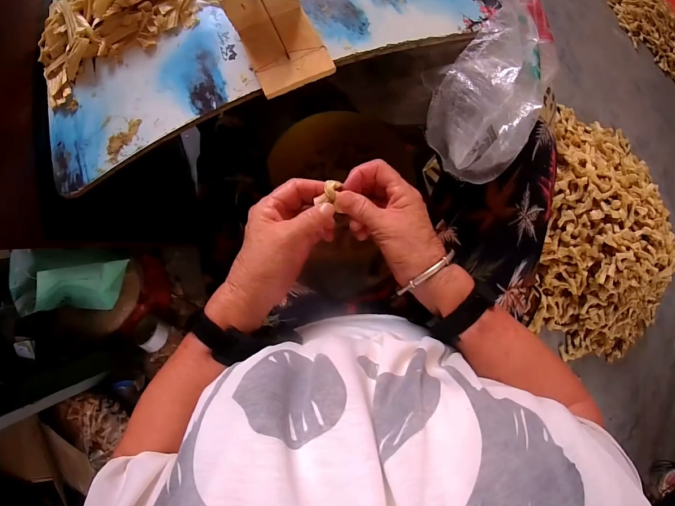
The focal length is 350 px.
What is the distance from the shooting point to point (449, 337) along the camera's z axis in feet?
1.039

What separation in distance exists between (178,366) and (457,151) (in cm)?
34.0

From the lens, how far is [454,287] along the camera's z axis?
11.83 inches

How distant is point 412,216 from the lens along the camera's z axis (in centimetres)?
31.5

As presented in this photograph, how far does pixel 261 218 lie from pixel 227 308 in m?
0.086

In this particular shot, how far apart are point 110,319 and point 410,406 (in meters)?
0.738

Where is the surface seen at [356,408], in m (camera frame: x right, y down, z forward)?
(0.012, 0.093, 0.194)

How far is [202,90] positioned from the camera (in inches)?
12.72

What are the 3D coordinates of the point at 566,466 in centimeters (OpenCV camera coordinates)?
(13.8, 11.6, 14.2)

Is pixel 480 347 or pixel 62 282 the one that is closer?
pixel 480 347

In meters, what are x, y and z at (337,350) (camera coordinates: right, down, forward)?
(0.000, 0.073, 0.256)

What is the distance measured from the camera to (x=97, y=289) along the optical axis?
60.6cm

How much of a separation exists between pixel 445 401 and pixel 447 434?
0.091 ft

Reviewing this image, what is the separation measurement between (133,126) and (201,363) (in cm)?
27.1

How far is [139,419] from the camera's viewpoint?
10.12 inches

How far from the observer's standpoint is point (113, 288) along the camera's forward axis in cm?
64.7

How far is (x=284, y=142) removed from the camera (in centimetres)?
70.1

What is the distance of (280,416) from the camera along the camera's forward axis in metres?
0.189

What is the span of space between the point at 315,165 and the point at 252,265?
1.563ft
